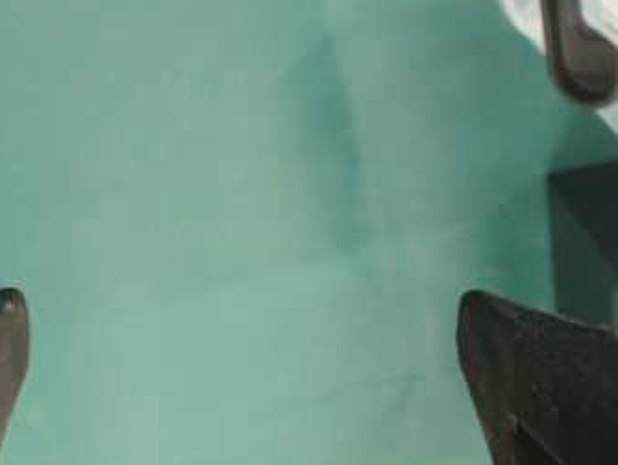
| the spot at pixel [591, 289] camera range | 0.39 m |
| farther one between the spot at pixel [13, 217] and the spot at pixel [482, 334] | the spot at pixel [13, 217] |
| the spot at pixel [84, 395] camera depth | 0.43 m |
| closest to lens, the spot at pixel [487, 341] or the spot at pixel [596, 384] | the spot at pixel [596, 384] |
